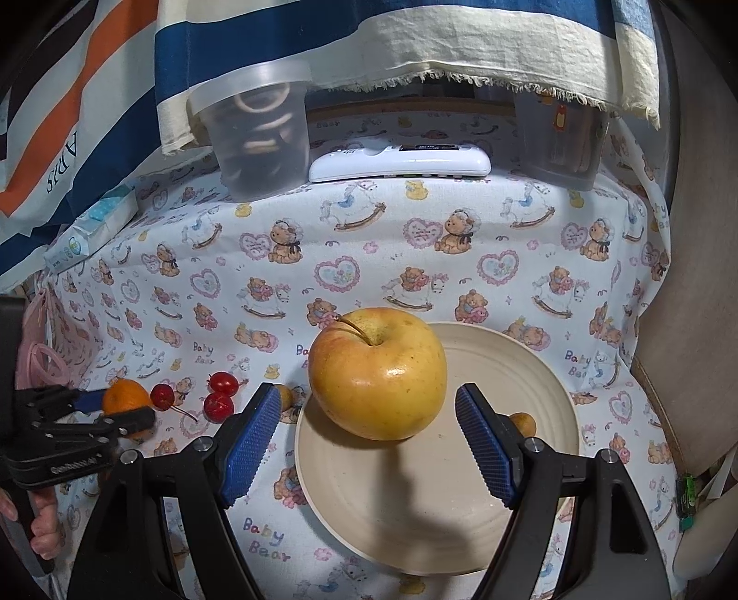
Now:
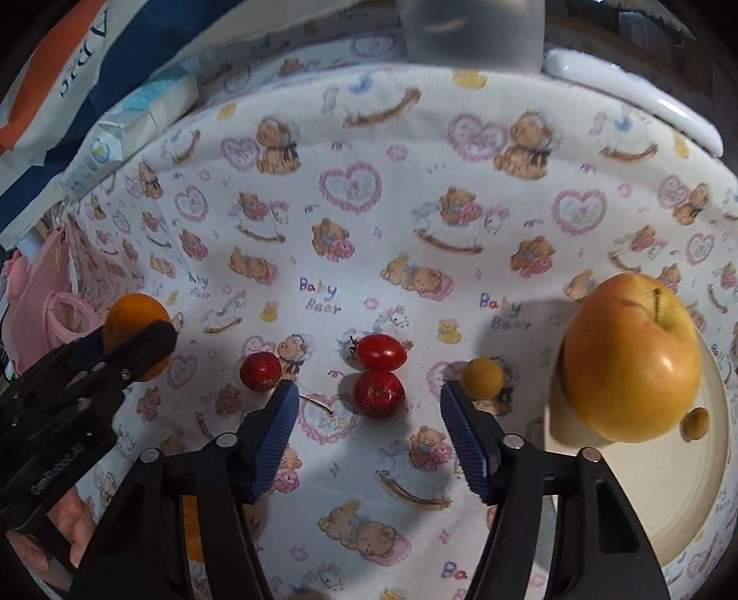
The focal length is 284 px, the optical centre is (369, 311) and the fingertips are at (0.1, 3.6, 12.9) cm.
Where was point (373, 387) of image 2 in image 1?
[214, 404]
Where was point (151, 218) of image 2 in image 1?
[107, 297]
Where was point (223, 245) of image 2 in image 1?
[150, 319]
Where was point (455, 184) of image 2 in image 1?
[252, 275]
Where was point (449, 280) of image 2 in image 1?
[274, 338]
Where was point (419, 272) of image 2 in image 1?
[254, 334]
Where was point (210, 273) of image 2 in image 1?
[144, 339]
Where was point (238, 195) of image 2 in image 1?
[153, 287]
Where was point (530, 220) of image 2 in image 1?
[305, 288]
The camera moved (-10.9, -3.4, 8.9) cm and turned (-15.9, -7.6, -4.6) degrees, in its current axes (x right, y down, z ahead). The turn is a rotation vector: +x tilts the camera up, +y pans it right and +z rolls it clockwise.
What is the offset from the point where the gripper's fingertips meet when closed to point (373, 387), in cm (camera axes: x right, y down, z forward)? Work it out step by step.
Match in image 1: (214, 404)
Lens distortion: too large to triangulate
Depth by eye ~ 14.3 cm
Right of the camera ~ 0.2 cm
Down from the camera ~ 4.0 cm
Offset = (right, down, depth) - fingertips = (0.2, 4.0, 14.3) - (0.1, 3.6, 12.9) = (0.1, 0.4, 1.4) cm
Would closing now pinch that exact spot? maybe
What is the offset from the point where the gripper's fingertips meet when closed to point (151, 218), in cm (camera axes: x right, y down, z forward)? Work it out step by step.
Match in image 1: (107, 297)
Lens distortion: too large to triangulate
Depth by eye ~ 19.3 cm
Right of the camera ~ -20.0 cm
Down from the camera ~ -8.5 cm
Offset = (right, down, depth) - fingertips = (-20.0, -8.5, 19.3) - (0.1, 3.6, 12.9) = (-20.1, -12.1, 6.4) cm
Would closing now pinch that exact spot? no
